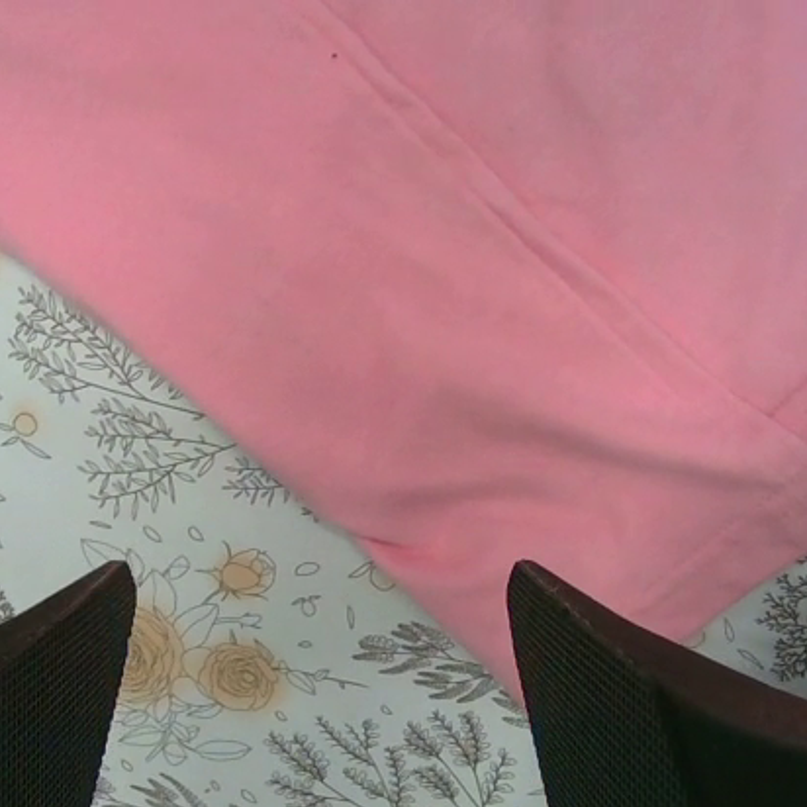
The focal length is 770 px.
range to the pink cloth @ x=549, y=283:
222 millimeters.
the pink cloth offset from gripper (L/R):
Right 66 millimeters.
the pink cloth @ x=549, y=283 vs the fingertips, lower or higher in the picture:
Higher.
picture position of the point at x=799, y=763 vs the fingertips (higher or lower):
Lower.
